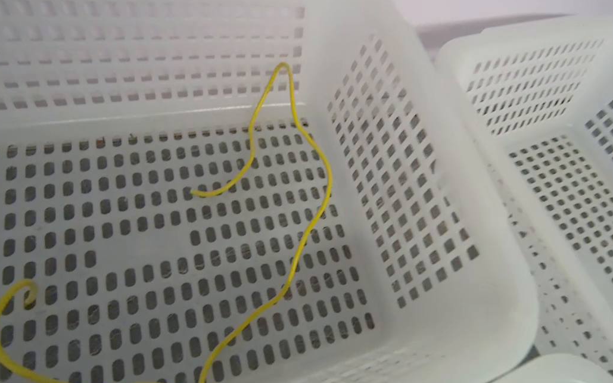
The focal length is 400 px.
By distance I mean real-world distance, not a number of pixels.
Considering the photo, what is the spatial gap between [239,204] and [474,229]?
0.526 feet

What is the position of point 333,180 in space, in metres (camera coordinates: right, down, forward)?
(0.024, -0.008, 0.308)

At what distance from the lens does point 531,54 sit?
29.3 cm

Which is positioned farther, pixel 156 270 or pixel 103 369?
pixel 156 270

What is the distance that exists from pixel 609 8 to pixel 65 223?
51.1 cm

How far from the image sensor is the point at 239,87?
0.320 m

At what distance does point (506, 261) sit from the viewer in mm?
182

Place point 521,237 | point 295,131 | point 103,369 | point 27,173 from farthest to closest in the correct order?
1. point 295,131
2. point 27,173
3. point 103,369
4. point 521,237

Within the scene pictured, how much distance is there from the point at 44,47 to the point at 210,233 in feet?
0.455

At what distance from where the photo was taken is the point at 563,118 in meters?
0.377

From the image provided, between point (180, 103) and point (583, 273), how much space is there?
0.280m

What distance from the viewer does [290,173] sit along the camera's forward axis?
0.305 meters

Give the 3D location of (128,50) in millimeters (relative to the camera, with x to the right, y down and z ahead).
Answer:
(-109, -83, 280)

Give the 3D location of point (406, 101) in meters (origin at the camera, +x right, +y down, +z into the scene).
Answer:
(0.063, -0.052, 0.242)

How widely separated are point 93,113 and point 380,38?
19.9 cm

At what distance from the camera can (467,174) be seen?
20.6 cm

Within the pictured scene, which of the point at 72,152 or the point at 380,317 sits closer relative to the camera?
the point at 380,317

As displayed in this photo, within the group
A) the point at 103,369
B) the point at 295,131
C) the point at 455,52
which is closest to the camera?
the point at 103,369

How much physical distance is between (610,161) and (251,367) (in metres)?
0.375

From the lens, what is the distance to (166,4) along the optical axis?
265mm

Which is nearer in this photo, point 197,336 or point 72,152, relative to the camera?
point 197,336

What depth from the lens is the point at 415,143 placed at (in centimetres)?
23.6

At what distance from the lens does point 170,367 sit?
0.233 meters
